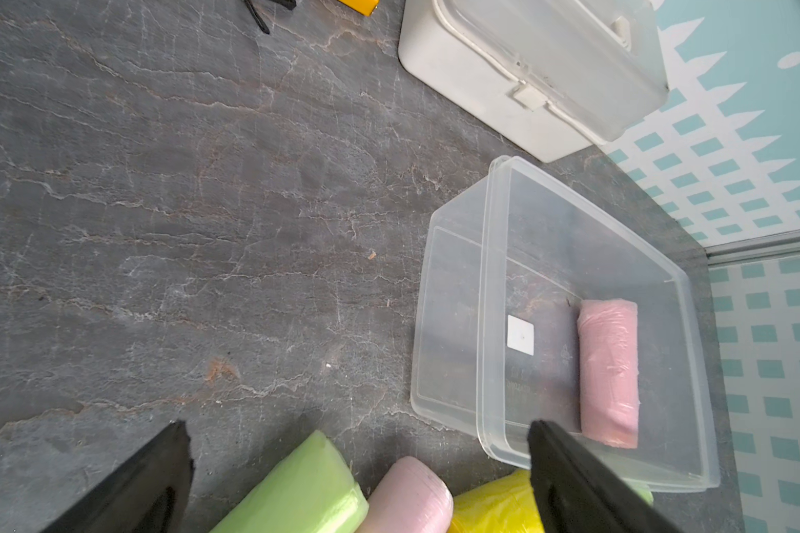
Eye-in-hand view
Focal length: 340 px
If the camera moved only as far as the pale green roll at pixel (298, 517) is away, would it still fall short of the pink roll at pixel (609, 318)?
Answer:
yes
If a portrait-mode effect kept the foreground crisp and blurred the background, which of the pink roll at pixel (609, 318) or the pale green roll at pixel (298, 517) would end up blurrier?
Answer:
the pink roll
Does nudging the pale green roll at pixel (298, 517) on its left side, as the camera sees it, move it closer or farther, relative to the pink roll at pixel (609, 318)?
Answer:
closer
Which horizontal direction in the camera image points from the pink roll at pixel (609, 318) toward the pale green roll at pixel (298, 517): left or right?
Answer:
left
